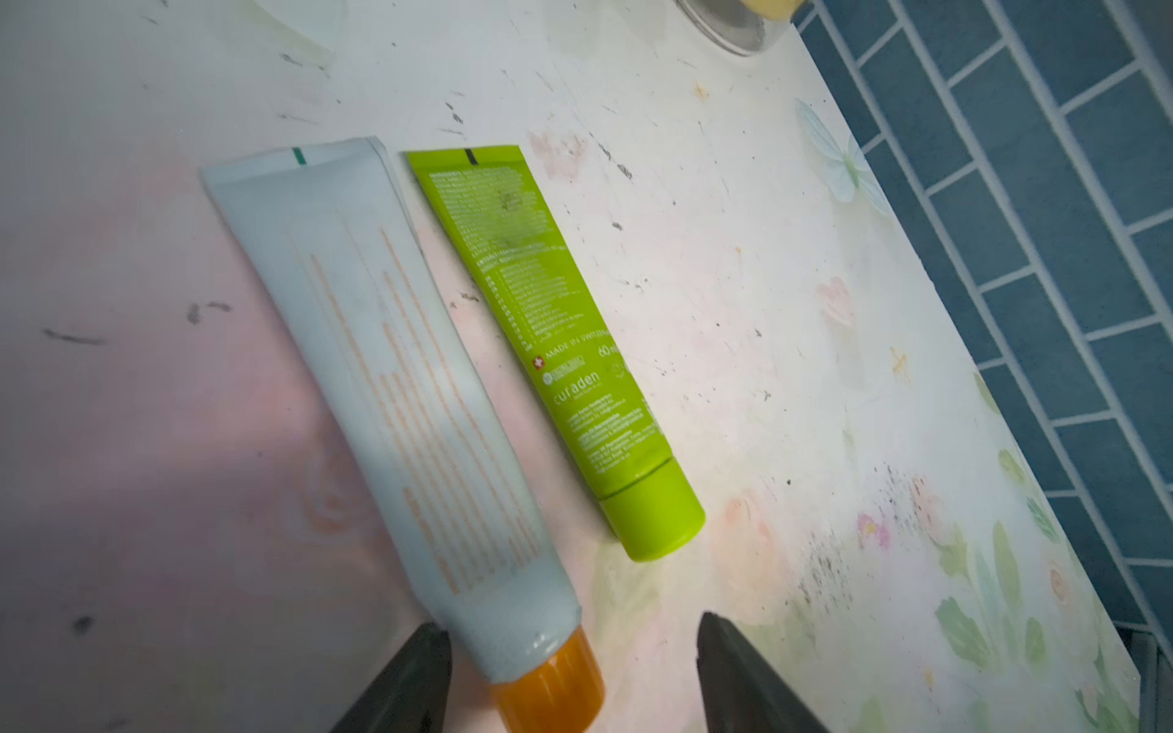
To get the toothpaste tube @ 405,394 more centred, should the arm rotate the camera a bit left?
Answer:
yes
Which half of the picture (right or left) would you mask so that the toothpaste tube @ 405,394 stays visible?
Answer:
right
